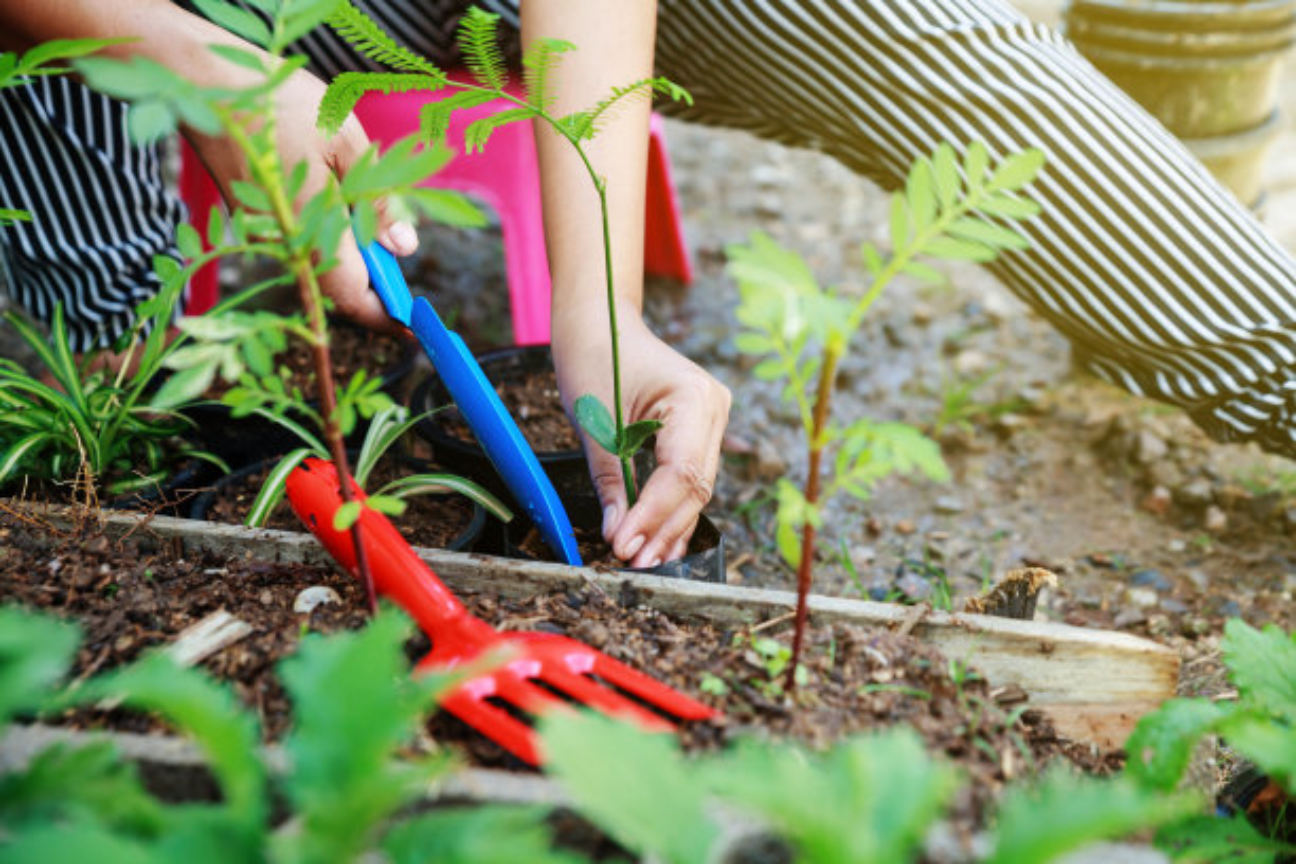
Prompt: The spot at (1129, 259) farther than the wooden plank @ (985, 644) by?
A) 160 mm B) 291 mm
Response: B) 291 mm

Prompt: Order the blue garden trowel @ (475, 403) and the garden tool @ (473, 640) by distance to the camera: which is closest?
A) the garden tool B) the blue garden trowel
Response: A) the garden tool

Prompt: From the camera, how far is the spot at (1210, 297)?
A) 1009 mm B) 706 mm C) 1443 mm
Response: A) 1009 mm

